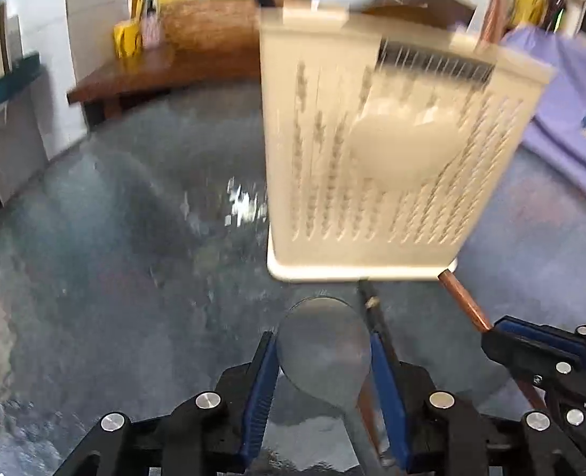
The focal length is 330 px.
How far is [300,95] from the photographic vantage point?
12.7cm

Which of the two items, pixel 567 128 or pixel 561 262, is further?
pixel 567 128

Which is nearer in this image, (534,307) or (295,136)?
(295,136)

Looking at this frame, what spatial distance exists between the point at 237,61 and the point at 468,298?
2.122 ft

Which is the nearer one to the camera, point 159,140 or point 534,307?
point 534,307

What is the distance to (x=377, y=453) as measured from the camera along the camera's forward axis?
13.3 centimetres

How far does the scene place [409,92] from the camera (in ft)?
0.403

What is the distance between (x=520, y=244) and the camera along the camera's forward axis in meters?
0.245

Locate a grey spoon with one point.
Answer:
(322,350)

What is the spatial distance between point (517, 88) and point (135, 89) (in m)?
0.720

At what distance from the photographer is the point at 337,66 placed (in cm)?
11.7

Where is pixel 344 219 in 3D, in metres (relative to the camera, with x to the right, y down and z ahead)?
(0.028, -0.010, 0.179)

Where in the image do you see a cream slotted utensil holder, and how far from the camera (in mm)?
[381,152], 146 mm

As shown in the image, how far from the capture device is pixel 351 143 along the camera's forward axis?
14.3 centimetres

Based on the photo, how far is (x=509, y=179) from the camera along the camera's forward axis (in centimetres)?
32.7

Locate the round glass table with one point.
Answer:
(87, 270)

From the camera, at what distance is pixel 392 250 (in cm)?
19.8

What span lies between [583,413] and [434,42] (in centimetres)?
14.7

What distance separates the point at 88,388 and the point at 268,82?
0.188 metres

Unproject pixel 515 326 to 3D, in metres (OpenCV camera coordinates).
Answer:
(0.106, 0.042, 0.127)

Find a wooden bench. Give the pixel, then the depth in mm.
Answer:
(141, 72), 602 mm
